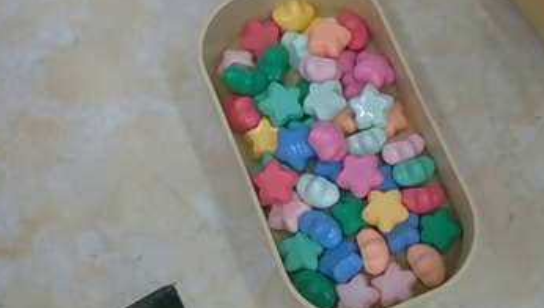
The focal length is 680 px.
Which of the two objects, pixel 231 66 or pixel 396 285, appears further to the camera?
pixel 231 66

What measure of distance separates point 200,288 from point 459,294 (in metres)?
0.140

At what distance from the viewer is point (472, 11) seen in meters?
0.415

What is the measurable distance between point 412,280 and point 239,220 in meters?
0.101

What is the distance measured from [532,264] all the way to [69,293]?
0.820ft

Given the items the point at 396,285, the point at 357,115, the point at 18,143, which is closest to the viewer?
the point at 396,285

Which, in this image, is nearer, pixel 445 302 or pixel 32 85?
pixel 445 302

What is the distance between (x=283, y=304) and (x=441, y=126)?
0.136 metres

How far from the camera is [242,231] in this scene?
0.378 m

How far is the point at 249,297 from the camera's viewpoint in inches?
14.37

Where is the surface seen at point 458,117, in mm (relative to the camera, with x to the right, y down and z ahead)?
(109, -22, 391)

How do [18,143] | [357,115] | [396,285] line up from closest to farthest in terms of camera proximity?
[396,285] → [357,115] → [18,143]

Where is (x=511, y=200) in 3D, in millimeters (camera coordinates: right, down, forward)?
(136, 26, 370)

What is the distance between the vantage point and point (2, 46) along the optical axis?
1.421 ft

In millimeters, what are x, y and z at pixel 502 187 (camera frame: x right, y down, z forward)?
(131, 19, 373)

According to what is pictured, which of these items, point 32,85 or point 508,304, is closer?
point 508,304

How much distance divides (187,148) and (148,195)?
0.034 metres

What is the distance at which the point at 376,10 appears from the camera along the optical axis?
0.372 m

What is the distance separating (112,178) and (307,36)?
134 mm

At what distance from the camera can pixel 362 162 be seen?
35.2cm

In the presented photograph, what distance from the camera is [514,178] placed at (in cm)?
37.4

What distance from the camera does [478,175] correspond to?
377mm

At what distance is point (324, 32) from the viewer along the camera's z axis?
381 millimetres
